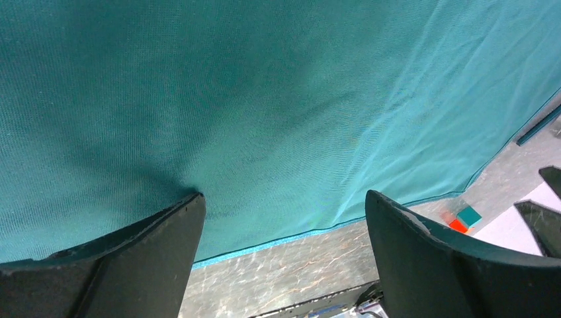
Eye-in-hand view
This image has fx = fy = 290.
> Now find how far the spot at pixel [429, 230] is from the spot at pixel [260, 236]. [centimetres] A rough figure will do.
14 cm
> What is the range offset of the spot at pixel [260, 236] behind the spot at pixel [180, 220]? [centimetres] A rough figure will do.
9 cm
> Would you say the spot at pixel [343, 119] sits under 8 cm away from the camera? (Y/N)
N
